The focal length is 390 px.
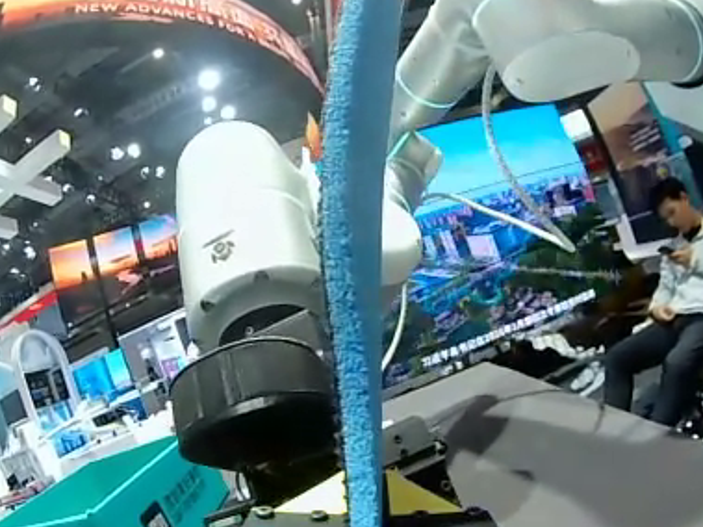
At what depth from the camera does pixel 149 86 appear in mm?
4418

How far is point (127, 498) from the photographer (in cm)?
34.9

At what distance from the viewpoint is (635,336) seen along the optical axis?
4.427 ft

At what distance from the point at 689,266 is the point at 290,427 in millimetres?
1893

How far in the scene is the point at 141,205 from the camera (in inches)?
251.08

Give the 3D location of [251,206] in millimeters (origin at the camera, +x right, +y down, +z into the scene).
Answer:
(-62, -36, 237)

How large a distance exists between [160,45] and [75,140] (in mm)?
1978

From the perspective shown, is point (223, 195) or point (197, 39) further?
point (197, 39)

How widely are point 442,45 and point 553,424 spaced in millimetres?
488

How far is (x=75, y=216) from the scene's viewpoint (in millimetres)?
5594

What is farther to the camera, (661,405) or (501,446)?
(661,405)

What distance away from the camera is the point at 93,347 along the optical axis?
544.1cm

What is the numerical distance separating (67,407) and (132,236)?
10.219 ft

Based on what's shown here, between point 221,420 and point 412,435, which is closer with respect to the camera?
point 221,420

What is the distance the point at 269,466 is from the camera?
0.166 m

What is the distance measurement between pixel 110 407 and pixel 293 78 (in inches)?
212.21

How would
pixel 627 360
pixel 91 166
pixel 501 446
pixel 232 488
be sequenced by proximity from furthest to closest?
1. pixel 91 166
2. pixel 627 360
3. pixel 232 488
4. pixel 501 446

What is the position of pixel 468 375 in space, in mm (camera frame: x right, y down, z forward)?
(265, 251, 839)

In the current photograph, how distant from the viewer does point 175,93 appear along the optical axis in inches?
187.88

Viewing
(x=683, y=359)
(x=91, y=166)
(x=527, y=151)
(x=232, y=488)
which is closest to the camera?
(x=232, y=488)

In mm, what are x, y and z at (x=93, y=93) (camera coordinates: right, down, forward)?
(-3402, -2393, 4023)

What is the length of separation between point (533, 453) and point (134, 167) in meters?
6.867

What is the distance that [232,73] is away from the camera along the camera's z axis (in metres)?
4.861
